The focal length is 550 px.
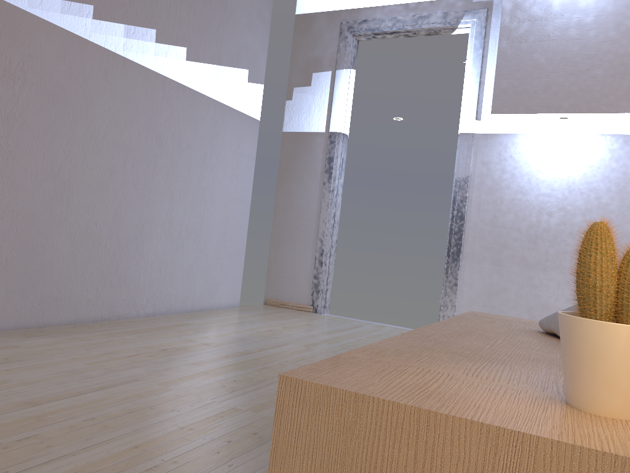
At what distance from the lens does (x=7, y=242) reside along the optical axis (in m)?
2.24

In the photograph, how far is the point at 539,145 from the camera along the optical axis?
10.9 ft

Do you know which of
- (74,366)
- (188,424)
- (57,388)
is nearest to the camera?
(188,424)

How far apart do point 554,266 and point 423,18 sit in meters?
1.84

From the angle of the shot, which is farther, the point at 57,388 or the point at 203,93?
the point at 203,93

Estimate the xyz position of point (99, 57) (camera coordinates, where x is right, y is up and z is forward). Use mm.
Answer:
(-1013, 840, 2563)

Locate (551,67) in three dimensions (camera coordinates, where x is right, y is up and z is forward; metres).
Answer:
(1.35, 0.96, 3.10)

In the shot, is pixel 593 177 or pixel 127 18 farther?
pixel 593 177

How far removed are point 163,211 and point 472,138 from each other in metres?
1.97

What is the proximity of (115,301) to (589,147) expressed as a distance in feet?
9.15

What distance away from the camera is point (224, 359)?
2.18 metres

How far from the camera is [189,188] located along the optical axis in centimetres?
322

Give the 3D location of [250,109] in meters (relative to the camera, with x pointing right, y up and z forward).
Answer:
(-0.44, 0.86, 3.71)

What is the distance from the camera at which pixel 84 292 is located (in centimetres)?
261

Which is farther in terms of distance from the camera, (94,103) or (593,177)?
(593,177)

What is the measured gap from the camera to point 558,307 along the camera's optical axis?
3.21m

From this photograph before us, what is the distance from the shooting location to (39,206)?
2.35m

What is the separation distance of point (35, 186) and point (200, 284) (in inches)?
50.0

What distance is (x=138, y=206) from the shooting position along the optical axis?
9.42ft

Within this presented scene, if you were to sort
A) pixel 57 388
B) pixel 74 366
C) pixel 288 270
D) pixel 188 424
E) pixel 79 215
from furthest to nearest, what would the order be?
pixel 288 270
pixel 79 215
pixel 74 366
pixel 57 388
pixel 188 424

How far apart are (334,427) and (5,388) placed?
3.96 ft

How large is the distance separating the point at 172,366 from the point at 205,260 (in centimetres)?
149

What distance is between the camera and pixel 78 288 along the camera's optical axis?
258cm
